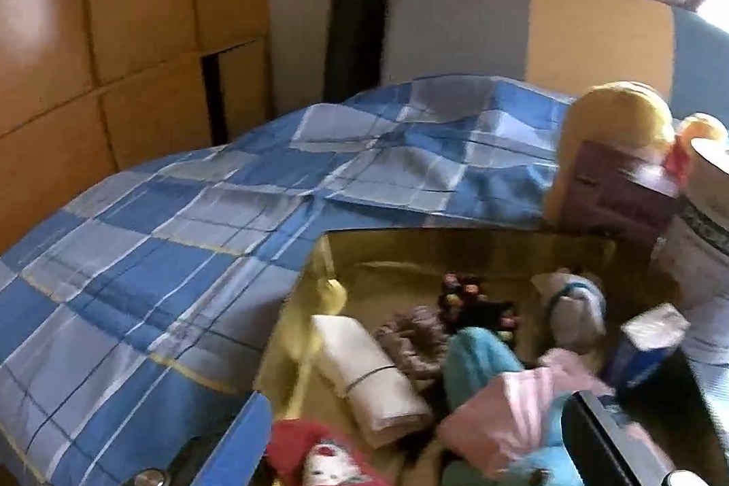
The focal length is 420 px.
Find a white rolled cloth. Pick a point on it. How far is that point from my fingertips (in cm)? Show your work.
Where the fingertips would meet: pixel (414, 386), depth: about 13.1 cm
White rolled cloth: pixel (371, 380), depth: about 26.2 cm
Forward = object depth - fingertip depth = 26.2 - 13.1 = 13.1 cm
Right of the fingertips: about -2.8 cm
Down from the fingertips: about 3.2 cm
Total distance = sqrt(forward^2 + right^2 + down^2) = sqrt(13.1^2 + (-2.8)^2 + 3.2^2) = 13.8 cm
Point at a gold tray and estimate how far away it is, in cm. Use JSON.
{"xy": [466, 238], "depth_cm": 37.8}
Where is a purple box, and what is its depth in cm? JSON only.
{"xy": [616, 197], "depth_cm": 33.9}
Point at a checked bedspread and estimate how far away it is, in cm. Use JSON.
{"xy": [147, 279], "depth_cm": 39.5}
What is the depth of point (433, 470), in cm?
24.2
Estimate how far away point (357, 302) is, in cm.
37.1
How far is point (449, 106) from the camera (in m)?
0.768
